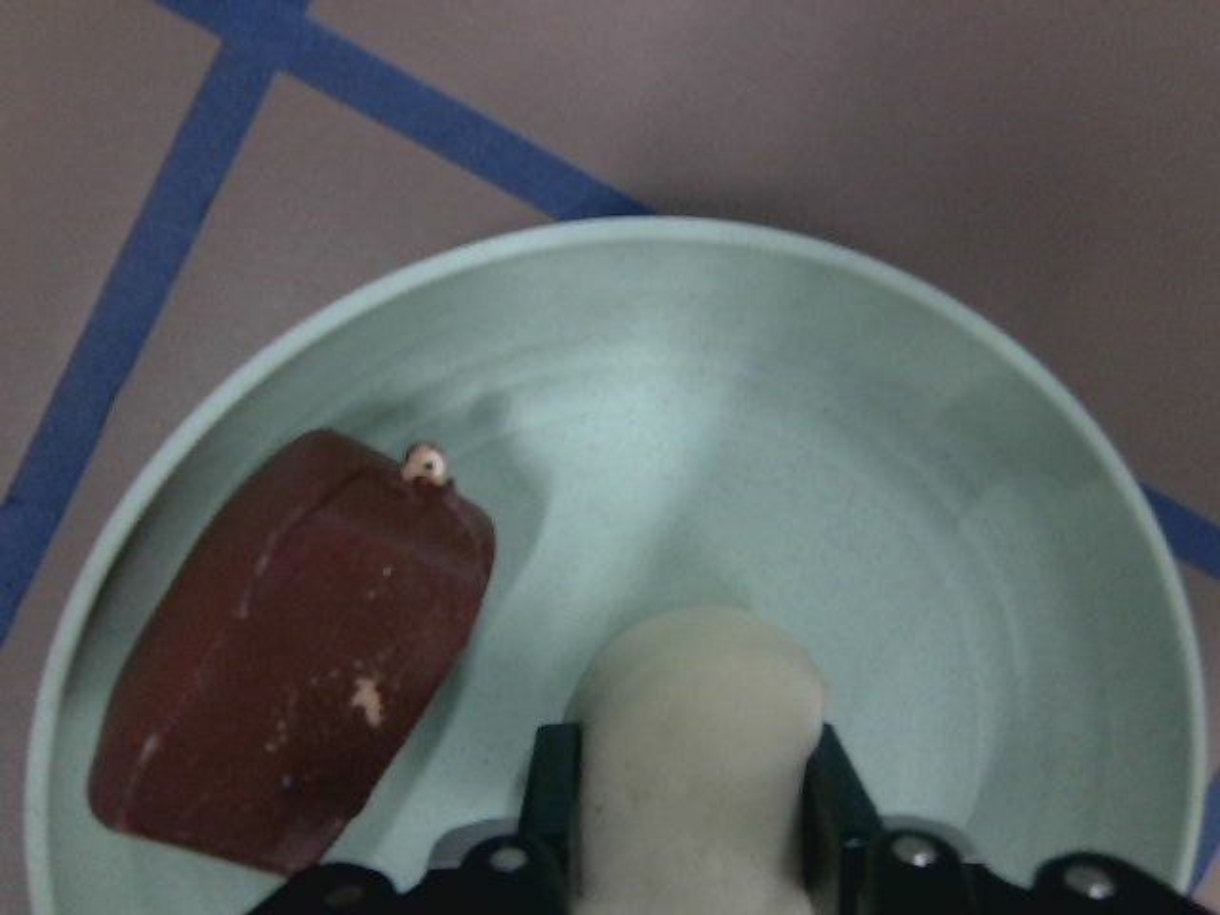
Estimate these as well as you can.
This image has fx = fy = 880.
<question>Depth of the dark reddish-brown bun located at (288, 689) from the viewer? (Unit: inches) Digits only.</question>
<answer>4.6</answer>
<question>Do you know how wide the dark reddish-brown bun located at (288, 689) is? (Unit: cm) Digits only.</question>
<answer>4.0</answer>
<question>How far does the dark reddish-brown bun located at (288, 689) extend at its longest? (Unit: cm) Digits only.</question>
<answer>5.7</answer>
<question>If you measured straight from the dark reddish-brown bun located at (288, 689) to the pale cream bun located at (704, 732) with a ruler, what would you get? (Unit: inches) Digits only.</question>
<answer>2.4</answer>
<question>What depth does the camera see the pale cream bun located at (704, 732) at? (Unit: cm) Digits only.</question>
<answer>13.6</answer>
